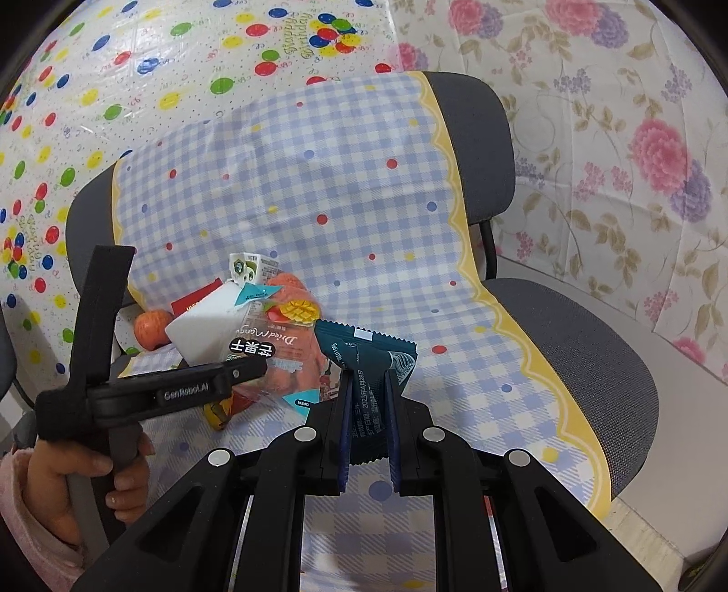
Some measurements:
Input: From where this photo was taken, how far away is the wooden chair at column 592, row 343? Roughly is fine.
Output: Wooden chair not visible
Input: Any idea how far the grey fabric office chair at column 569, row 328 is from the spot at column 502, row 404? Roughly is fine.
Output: 14 cm
